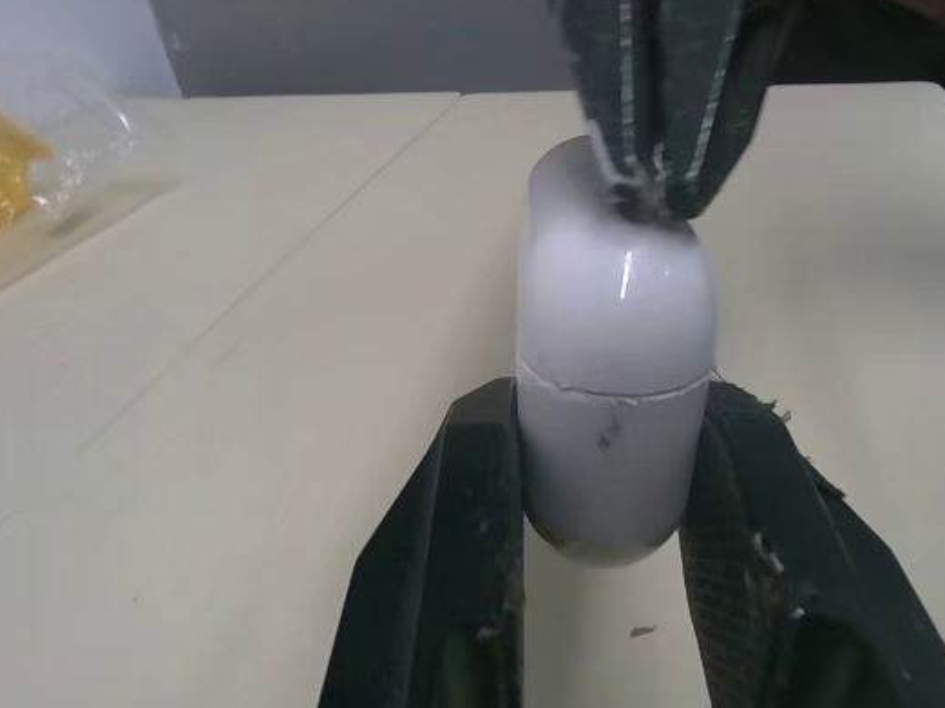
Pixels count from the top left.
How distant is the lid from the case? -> ~0.9 cm
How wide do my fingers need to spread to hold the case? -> ~2.0 cm
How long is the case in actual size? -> ~3.8 cm
